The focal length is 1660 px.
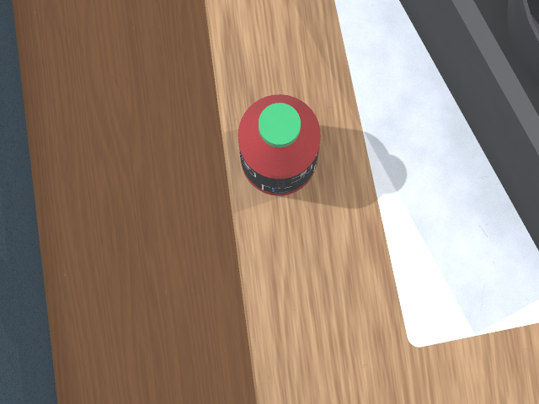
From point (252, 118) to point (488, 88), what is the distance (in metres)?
0.172

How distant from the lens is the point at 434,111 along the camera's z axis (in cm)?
132.7

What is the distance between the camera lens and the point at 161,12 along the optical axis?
2.095m

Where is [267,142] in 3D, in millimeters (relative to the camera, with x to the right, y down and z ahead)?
(-2, -42, 1179)

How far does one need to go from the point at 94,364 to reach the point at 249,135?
35.06 inches

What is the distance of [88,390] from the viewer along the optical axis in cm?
203.1

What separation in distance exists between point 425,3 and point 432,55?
0.261ft

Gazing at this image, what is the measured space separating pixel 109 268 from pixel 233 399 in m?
0.223

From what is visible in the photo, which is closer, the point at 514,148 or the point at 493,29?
the point at 514,148

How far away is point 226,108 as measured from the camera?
132.8 cm

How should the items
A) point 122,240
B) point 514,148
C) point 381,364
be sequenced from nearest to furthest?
point 514,148, point 381,364, point 122,240

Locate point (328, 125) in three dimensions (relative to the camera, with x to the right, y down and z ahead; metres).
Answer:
(0.047, -0.061, 1.326)

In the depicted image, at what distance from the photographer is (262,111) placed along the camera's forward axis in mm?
1200

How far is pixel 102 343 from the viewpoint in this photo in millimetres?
2039

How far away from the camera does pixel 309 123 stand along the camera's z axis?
1.206m

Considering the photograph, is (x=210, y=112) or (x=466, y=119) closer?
(x=466, y=119)

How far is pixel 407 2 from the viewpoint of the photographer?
1313 mm

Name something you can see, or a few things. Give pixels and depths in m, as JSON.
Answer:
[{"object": "bottle", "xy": [279, 144], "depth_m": 1.171}]
